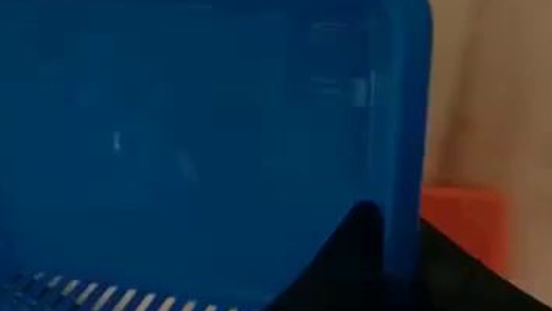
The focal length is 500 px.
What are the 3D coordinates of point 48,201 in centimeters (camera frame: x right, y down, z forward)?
(-9.5, 1.9, 22.5)

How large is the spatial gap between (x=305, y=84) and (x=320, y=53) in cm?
1.2

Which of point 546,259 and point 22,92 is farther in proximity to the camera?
point 546,259

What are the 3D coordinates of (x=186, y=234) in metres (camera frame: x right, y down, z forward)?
(-0.035, 0.032, 0.208)

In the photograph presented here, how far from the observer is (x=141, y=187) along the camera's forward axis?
0.21 metres

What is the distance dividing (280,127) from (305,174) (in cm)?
1.9

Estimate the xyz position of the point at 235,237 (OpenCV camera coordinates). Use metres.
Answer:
(-0.015, 0.032, 0.201)

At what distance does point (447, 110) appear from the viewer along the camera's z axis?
0.29 metres

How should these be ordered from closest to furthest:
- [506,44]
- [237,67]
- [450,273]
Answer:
[450,273] < [237,67] < [506,44]

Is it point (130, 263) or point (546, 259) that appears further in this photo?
point (546, 259)

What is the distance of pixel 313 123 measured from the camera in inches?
6.98

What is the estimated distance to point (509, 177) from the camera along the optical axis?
277mm

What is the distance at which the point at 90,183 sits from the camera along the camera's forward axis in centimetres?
21.6

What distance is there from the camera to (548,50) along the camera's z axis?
254 millimetres

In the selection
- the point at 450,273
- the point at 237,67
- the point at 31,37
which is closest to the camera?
the point at 450,273

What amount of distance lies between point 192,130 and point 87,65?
4.8 cm

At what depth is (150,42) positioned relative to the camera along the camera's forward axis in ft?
0.62

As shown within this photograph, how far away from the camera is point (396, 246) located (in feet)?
0.26

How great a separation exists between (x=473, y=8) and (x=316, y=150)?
6.18 inches

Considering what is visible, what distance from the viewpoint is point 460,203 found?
11.13 inches

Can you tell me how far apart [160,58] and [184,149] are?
0.115ft

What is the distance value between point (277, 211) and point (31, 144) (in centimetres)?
10.8
